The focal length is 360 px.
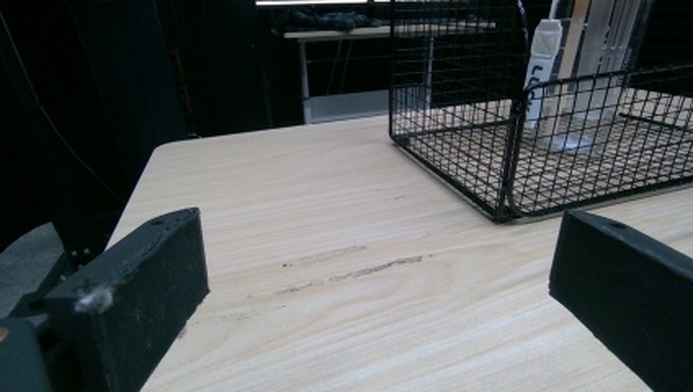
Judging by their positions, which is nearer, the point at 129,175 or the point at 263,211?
the point at 263,211

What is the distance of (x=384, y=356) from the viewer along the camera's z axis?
158 mm

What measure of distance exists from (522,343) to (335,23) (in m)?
1.55

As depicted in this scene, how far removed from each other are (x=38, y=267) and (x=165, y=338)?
161.8cm

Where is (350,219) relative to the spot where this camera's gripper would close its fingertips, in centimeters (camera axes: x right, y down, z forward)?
(-0.6, 1.2, 15.9)

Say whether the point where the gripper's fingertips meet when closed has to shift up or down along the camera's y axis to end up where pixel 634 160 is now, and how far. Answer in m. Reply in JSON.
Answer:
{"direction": "up", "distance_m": 0.040}

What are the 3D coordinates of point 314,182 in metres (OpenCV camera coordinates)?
(-0.029, -0.013, 0.338)

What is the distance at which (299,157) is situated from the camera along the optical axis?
401 millimetres

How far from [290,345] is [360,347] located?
1.31 inches

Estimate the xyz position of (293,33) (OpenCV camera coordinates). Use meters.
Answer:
(-0.214, -0.674, 1.467)

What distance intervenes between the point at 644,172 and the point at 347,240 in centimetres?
28.5

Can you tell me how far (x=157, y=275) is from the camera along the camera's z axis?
0.07m

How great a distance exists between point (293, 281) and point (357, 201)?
10.8 centimetres

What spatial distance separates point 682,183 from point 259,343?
347 mm

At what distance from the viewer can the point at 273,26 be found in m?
1.56

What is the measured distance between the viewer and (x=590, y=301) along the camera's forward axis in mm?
74

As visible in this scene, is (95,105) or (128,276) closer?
(128,276)

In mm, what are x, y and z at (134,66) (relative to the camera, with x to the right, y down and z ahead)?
(-762, -469, 1275)

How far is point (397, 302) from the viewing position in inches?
7.43

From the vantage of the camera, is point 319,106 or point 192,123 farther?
point 319,106

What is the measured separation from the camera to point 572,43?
321mm

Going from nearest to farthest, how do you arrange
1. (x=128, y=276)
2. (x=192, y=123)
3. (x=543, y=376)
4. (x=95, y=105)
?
(x=128, y=276) < (x=543, y=376) < (x=95, y=105) < (x=192, y=123)

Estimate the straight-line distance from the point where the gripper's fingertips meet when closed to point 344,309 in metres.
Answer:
0.09

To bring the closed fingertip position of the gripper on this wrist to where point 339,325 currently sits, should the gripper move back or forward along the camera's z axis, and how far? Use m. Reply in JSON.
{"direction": "forward", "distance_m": 0.064}

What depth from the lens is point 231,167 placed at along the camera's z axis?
1.255 ft

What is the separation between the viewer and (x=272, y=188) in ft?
1.08

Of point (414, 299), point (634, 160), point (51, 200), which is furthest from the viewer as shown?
point (51, 200)
